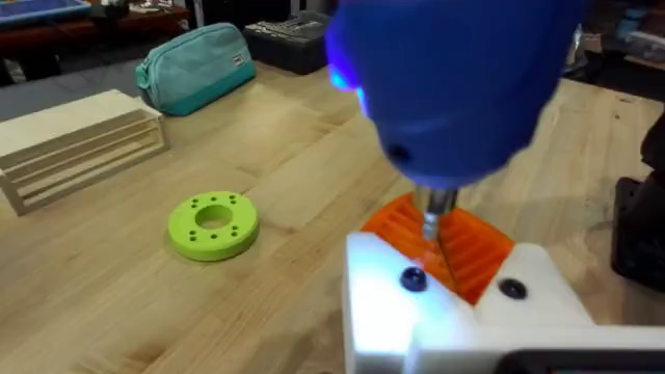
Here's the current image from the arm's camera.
What is the distance between the camera and the screwdriver at pixel <456, 94>?
68 mm.
Estimate depth: the point at <197, 48>.
603 mm.
how far away is the point at <247, 338> from the camera in this shot
304 mm.
Which is the more distant of the point at <182, 192> and the point at <302, 75>?
The point at <302, 75>.
Taking depth into account, what's the distance between the point at <150, 85> and the screwdriver at pixel <456, 94>?
573 mm.
At what distance from the camera does the point at <415, 44> appear?
64 mm.
What's the spatial distance between the point at <415, 44> and the point at <182, 192>?
424 mm.
